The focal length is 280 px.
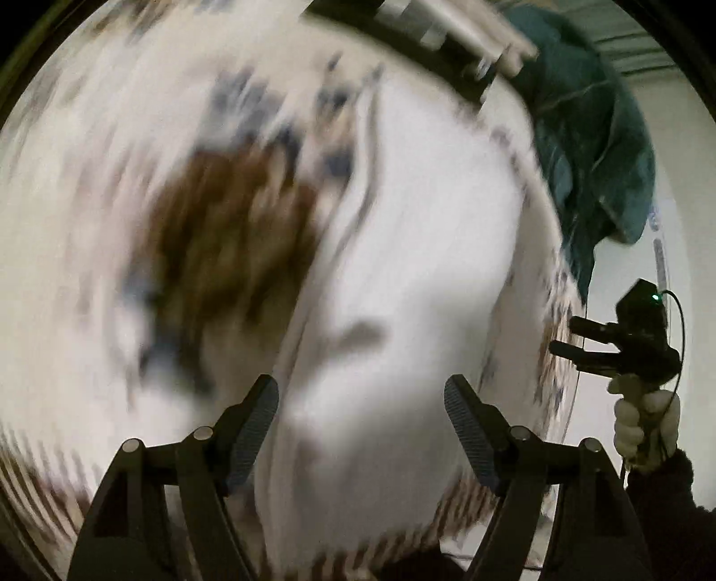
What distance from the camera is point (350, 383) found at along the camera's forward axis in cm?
18.8

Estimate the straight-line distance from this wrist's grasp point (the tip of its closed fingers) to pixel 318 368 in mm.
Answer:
53

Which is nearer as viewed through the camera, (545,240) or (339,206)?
(339,206)

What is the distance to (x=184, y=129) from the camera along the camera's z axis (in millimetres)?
129

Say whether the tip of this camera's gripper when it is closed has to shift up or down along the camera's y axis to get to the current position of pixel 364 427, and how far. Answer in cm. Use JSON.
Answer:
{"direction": "down", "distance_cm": 6.1}

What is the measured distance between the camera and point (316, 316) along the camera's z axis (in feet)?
0.593

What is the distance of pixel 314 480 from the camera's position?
0.172m

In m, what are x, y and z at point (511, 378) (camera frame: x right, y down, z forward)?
(0.237, 0.116, 0.357)

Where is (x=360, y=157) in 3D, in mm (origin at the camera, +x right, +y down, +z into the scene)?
(4, -117, 199)

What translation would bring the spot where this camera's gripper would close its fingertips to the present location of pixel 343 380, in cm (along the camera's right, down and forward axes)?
(-0.8, 1.9, 5.4)

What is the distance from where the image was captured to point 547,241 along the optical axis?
17.94 inches

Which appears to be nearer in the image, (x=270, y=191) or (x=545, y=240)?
(x=270, y=191)

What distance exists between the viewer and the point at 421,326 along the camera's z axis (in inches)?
9.05

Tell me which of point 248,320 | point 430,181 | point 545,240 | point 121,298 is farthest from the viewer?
point 545,240

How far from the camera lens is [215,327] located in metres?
0.149

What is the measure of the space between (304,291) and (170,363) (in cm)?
10.0

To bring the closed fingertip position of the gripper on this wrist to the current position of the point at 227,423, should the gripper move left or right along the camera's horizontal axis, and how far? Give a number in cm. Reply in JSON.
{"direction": "left", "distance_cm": 4.2}

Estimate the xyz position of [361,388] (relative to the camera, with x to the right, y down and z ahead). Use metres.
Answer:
(0.004, 0.062, 0.192)

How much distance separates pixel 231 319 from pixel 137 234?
8.1 cm

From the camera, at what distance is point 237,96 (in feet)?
0.483

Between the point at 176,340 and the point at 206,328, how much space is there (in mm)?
21

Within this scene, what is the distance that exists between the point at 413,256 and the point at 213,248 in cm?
15.8

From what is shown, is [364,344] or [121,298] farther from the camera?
[364,344]

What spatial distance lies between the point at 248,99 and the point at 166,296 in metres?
0.153

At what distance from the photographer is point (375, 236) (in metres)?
0.206

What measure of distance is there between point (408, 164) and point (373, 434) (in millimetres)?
238

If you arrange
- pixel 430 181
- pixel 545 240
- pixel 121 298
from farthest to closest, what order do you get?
pixel 545 240 > pixel 430 181 > pixel 121 298
